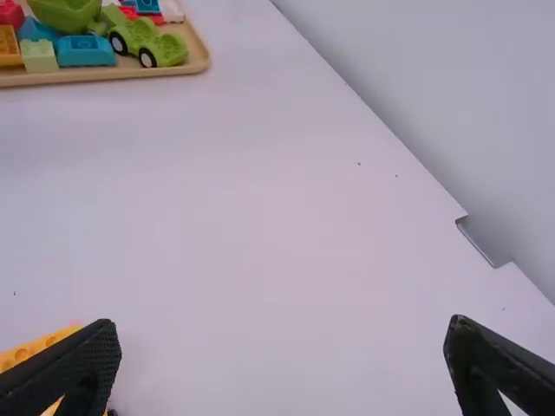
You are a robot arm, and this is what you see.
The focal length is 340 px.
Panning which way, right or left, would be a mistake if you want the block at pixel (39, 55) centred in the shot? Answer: right
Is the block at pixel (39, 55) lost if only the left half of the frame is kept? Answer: no
